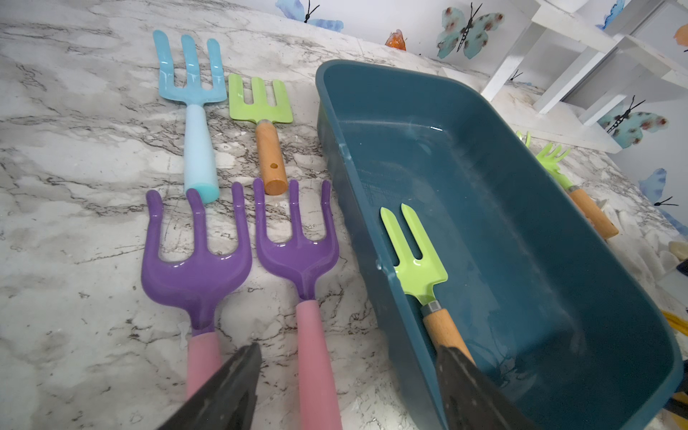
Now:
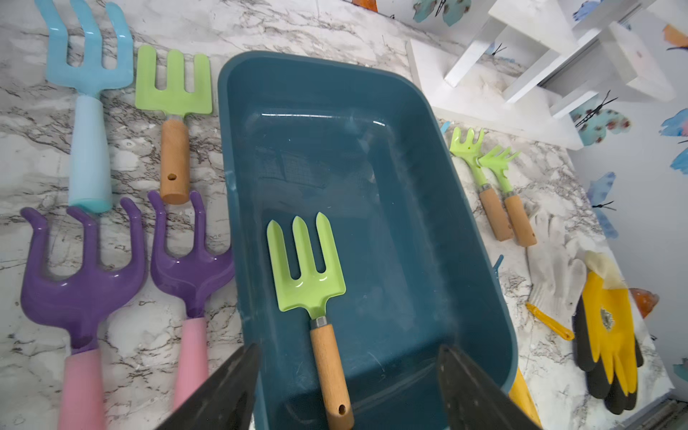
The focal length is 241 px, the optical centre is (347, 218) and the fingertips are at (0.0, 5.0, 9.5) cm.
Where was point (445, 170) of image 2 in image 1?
[523, 158]
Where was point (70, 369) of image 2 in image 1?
[193, 351]
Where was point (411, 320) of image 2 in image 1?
[516, 312]
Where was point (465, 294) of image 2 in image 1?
[573, 280]
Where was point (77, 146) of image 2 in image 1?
[189, 142]
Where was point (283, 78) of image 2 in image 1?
[358, 85]
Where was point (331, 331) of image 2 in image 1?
[449, 315]
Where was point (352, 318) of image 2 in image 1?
[459, 308]
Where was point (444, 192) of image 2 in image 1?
[524, 176]
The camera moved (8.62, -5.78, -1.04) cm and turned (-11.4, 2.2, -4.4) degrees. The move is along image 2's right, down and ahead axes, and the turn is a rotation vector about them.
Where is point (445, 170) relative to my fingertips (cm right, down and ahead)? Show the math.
Match in image 1: (523, 158)
Lens distortion: small
Corrected for the turn = (523, 158) rotated by (11.4, -2.2, 4.4) degrees = (526, 121)
Parallax in x = 526 - 445 = 81 px
Pixels from centre = 526 - 347 = 179 px
Depth = (focal length * move right - pixels from centre * move ahead) / parallax = (241 * 8.62 - 179 * (-1.04)) / 81 = (2077.42 - (-186.16)) / 81 = 2263.58 / 81 = 27.9 cm
Right of the camera ≈ 11.4 cm
Down from the camera ≈ -5.3 cm
From the fingertips = (right, down, depth) - fingertips = (11.4, -5.3, 27.9) - (0.0, 5.0, 9.5) = (11.4, -10.3, 18.4) cm
Between the fingers? no
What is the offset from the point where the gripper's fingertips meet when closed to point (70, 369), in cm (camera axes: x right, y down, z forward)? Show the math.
Match in image 1: (193, 351)
Lens distortion: small
Corrected for the turn = (193, 351) rotated by (11.4, -2.2, 4.4) degrees = (185, 285)
Parallax in x = 185 - 70 = 115 px
Pixels from centre = 185 - 347 = -162 px
Depth = (focal length * move right - pixels from centre * move ahead) / parallax = (241 * 8.62 - (-162) * (-1.04)) / 115 = (2077.42 - 168.48) / 115 = 1908.94 / 115 = 16.6 cm
Right of the camera ≈ -19.2 cm
Down from the camera ≈ 9.7 cm
From the fingertips = (right, down, depth) - fingertips = (-19.2, 9.7, 16.6) - (0.0, 5.0, 9.5) = (-19.2, 4.7, 7.1) cm
Between the fingers? no
